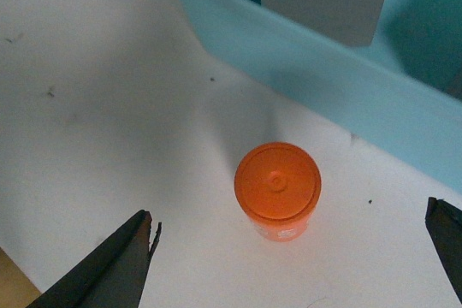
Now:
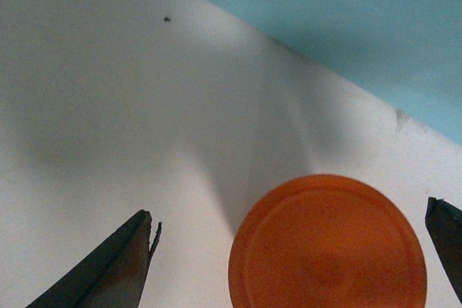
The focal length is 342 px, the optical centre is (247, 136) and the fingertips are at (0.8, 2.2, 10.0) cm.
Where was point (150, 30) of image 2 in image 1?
[201, 86]
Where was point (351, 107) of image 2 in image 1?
[321, 131]
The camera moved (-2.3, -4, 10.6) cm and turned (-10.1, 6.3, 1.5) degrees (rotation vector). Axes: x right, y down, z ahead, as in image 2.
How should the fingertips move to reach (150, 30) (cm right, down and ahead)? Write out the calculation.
Same point in image 1: (201, 86)
Lens distortion: small
With the camera's turn undone = (201, 86) rotated by (10.1, -6.3, -1.5) degrees = (157, 22)
Parallax in y = 22 − 30 = -8 px, too small to triangulate
Estimated depth ≈ 18.1 cm
Right of the camera = (x − centre x) × depth / focal length = (150 − 247) × 18.1 / 342 = -5.1 cm
Down from the camera = (y − centre y) × depth / focal length = (30 − 136) × 18.1 / 342 = -5.6 cm
Offset = (right, down, depth) − fingertips = (-5.1, -5.6, 18.1) − (0.8, 2.2, 10.0) = (-5.9, -7.8, 8.1) cm
Would the fingertips close on that exact spot? no
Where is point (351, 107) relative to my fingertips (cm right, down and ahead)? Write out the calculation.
Same point in image 1: (321, 131)
Lens distortion: small
With the camera's turn undone = (321, 131) rotated by (10.1, -6.3, -1.5) degrees = (282, 69)
Parallax in x = 282 − 351 = -69 px
Pixels from centre = 282 − 247 = 35 px
Depth = (focal length × move right − pixels from centre × move ahead) / parallax = (342 × (-2.3) − 35 × 10.6) / (-69) = (-786.6 − 371) / (-69) = -1157.6 / (-69) = 16.8 cm
Right of the camera = (x − centre x) × depth / focal length = (351 − 247) × 16.8 / 342 = 5.1 cm
Down from the camera = (y − centre y) × depth / focal length = (107 − 136) × 16.8 / 342 = -1.4 cm
Offset = (right, down, depth) − fingertips = (5.1, -1.4, 16.8) − (0.8, 2.2, 10.0) = (4.3, -3.6, 6.8) cm
Would the fingertips close on that exact spot? no
